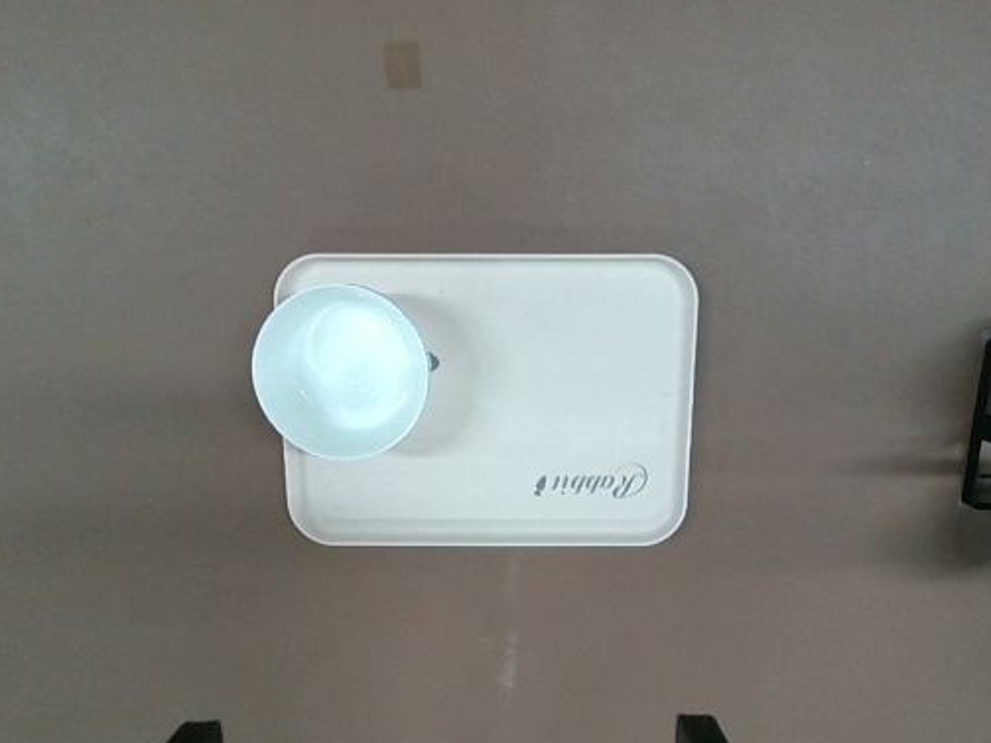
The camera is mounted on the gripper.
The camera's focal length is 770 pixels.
### Shift the hand to face the white bowl seen at (341, 365): how much over and up or down, in centimetres? No need to be exact. Just the number. Positive means right and up.
-11, +8

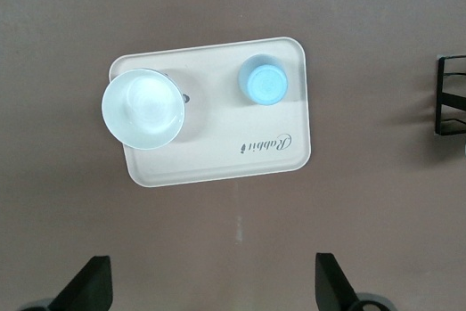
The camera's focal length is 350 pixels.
### Shift the hand to face the white bowl seen at (142, 102): how much over and up or down, in centimetres? No need to be exact. Just the number. Count right and up as positive.
-14, +7

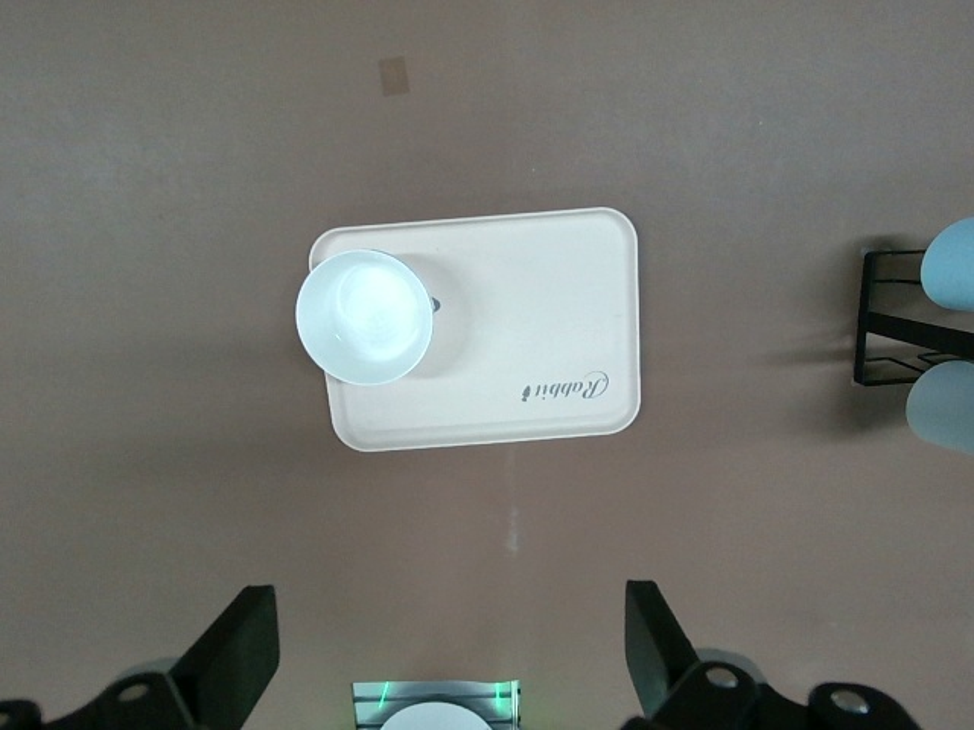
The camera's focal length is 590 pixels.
### Shift the hand to face the white bowl seen at (362, 315): how much over and up or down, in centimetres? No need to be exact. Just the number. Positive means right and up.
-11, +8

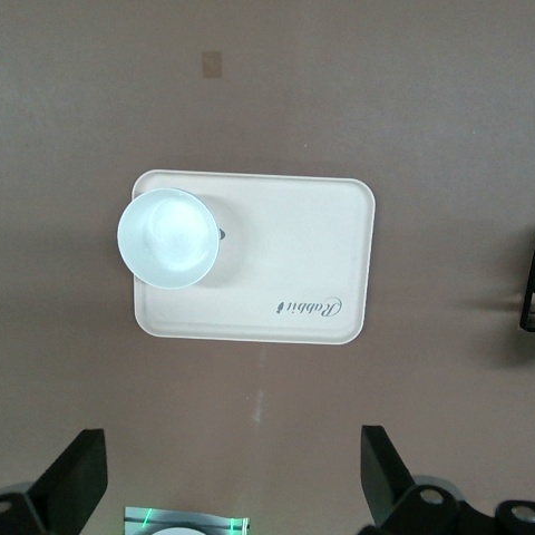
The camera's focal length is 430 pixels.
### Shift the hand to face the white bowl seen at (168, 233): how much over and up or down, in centimetres? No need to be exact. Just the number. Count right and up as positive.
-11, +8

